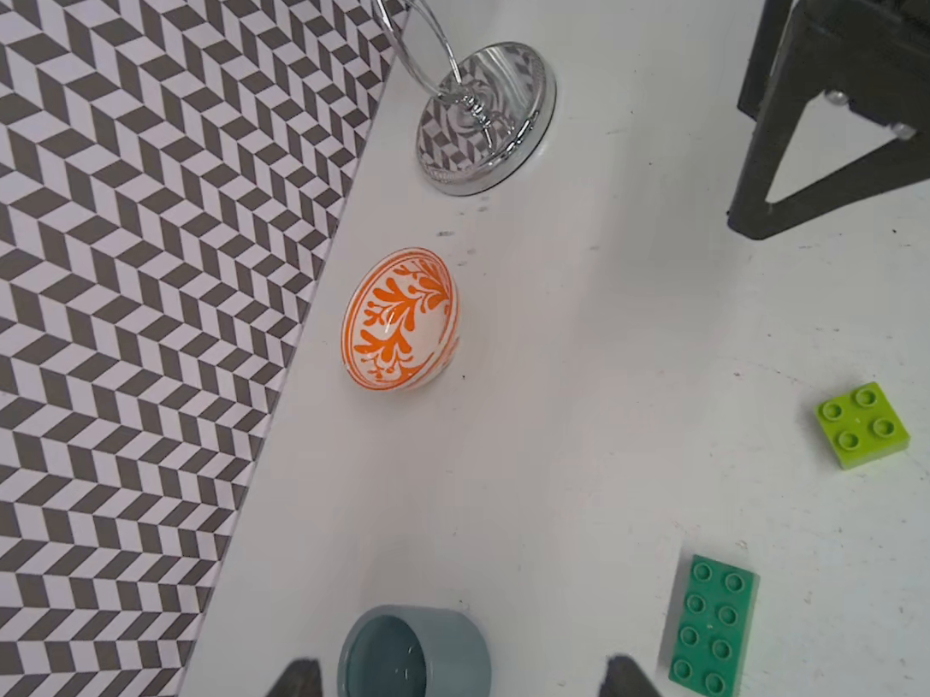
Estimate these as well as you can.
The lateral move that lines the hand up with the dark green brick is 15 centimeters right.
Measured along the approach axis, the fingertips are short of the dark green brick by 15 centimeters.
